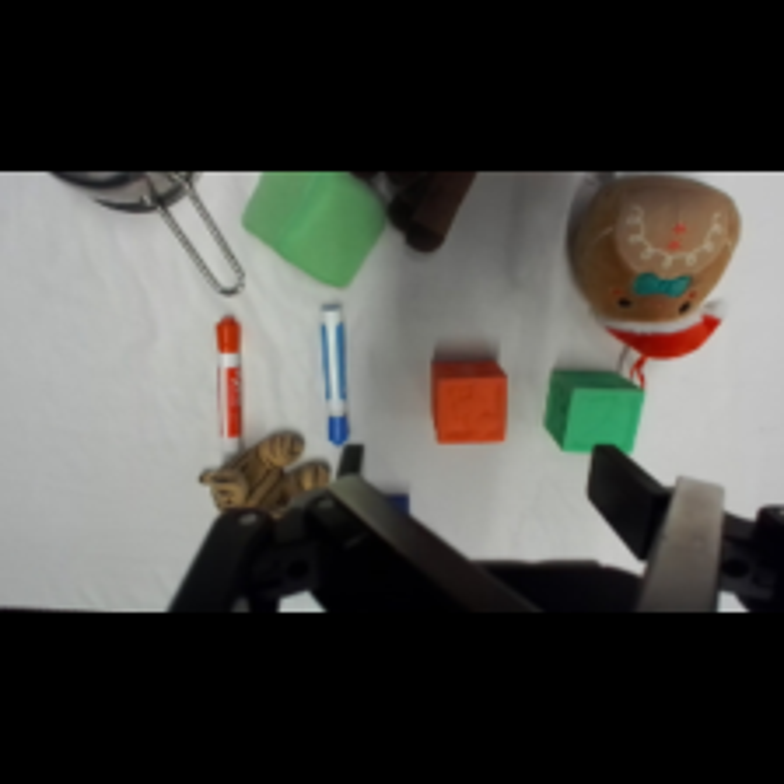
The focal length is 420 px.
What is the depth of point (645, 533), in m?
0.117
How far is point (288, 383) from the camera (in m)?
0.387
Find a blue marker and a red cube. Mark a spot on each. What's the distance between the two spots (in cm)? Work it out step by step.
Blue marker: at (334, 372), depth ~ 36.7 cm
Red cube: at (470, 397), depth ~ 34.1 cm
Difference across the image ~ 11.6 cm
Depth difference = 36.7 - 34.1 = 2.6 cm
Distance = sqrt(difference across the image**2 + depth difference**2) = sqrt(11.6**2 + 2.6**2) = 11.9 cm
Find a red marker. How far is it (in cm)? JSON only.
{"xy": [229, 376], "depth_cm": 37.2}
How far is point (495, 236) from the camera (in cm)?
34.5
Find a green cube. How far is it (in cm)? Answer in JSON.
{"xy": [593, 411], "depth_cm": 34.2}
